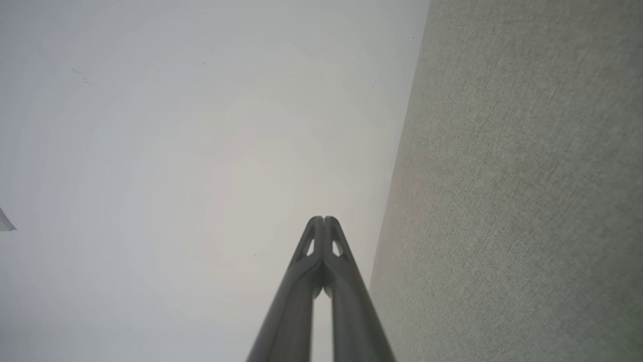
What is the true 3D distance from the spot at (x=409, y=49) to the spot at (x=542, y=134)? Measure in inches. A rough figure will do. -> I'd say 17 in.
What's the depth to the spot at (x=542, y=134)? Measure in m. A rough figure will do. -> I'd estimate 0.13 m.
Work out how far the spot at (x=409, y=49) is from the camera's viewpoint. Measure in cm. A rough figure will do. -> Around 49 cm.
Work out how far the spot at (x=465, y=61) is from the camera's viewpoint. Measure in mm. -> 207 mm, roughly.
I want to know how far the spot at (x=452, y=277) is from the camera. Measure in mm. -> The depth is 218 mm.
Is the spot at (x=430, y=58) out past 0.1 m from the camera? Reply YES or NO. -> YES
